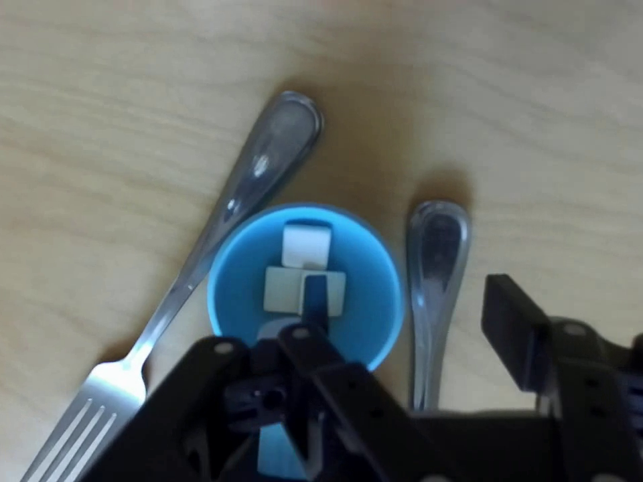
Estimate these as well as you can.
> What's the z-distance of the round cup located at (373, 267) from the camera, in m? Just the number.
0.189
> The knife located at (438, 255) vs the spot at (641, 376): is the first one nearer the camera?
No.
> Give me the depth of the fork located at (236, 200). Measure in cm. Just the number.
19.7
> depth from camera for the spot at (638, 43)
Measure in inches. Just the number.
7.2
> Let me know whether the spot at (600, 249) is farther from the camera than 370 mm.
No.
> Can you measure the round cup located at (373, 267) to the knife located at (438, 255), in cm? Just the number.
2.9
